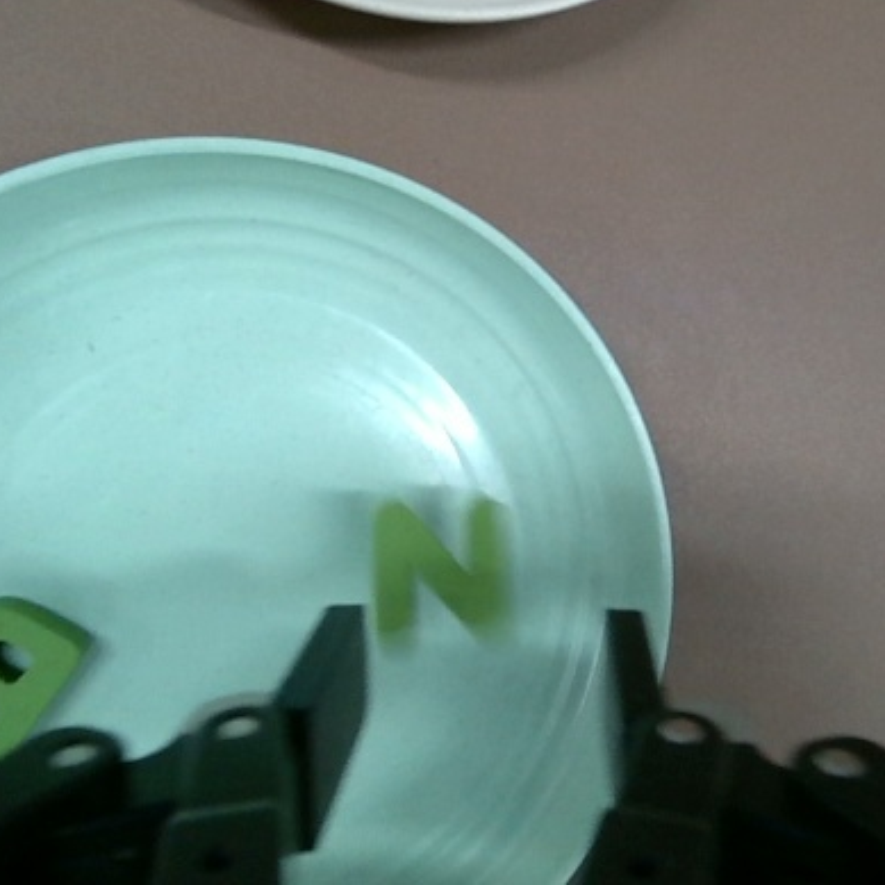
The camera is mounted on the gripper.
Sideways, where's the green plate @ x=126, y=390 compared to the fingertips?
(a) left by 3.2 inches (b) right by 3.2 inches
(a) left by 3.2 inches
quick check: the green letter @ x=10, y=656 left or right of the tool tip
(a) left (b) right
(a) left
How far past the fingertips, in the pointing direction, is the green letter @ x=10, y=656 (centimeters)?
1.9 centimeters
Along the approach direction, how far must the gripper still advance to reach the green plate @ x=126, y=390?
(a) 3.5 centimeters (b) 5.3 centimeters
(a) 3.5 centimeters
